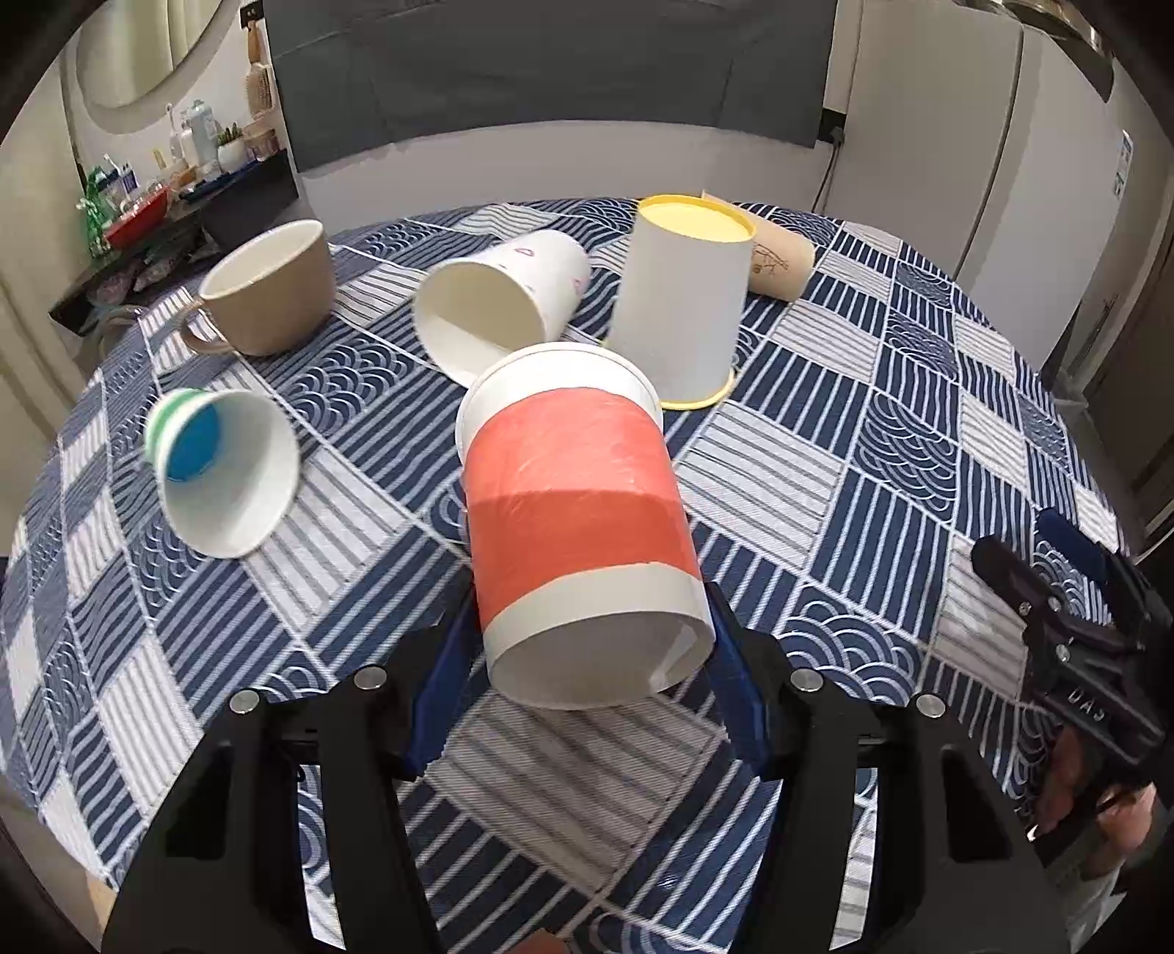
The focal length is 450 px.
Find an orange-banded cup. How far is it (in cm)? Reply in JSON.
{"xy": [580, 521], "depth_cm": 9.6}
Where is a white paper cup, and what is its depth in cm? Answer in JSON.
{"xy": [506, 301], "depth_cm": 20.3}
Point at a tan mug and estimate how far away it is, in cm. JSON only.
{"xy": [268, 290], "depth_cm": 20.8}
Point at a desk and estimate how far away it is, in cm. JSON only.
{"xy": [917, 455], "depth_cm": 21.5}
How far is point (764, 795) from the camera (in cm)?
12.2
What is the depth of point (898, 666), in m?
0.147
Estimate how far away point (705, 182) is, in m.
0.827
